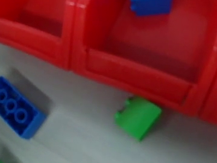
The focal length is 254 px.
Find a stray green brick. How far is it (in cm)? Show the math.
Position in the image: (139, 117)
Opposite edges: (125, 131), (149, 101)
Size in the image = √((149 - 125)² + (131 - 101)²) = 38 px
Real size ≈ 3.3 cm
Depth = focal length × real size / size in the image = 254 × 3.3 / 38 = 22.1 cm
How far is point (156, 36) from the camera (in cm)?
26.5
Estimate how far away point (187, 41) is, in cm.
26.1
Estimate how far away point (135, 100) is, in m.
0.222
